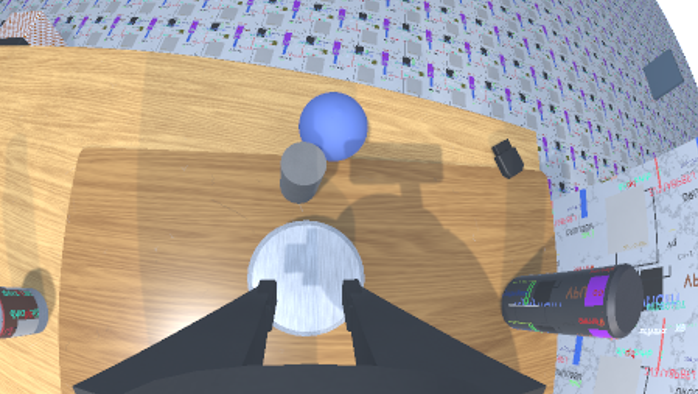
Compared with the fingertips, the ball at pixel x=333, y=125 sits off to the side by 0.02 m right.
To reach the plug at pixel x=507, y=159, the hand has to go right.
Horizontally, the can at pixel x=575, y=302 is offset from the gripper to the right.
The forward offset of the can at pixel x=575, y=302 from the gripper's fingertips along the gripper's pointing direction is 0.04 m.
